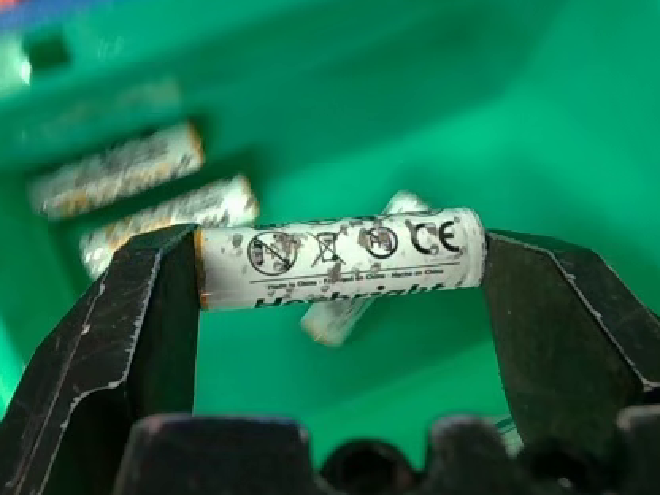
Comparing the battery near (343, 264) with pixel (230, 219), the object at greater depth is pixel (230, 219).
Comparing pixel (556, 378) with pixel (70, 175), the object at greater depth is pixel (70, 175).
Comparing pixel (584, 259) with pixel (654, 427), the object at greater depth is pixel (584, 259).
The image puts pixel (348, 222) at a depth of 11.0 centimetres.
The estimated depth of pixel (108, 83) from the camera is 10.2 centimetres.
